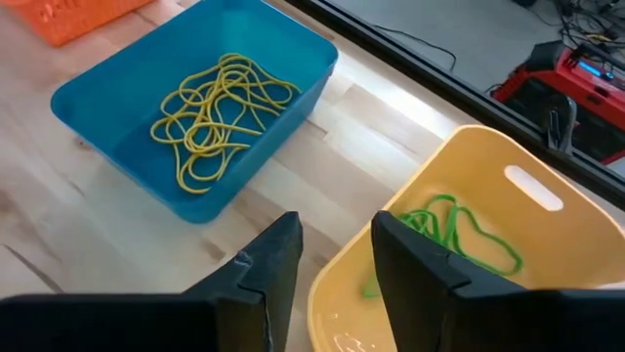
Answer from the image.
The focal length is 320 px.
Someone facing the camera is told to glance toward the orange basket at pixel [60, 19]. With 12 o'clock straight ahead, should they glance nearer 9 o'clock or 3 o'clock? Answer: 3 o'clock
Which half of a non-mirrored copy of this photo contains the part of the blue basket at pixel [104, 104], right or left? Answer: Left
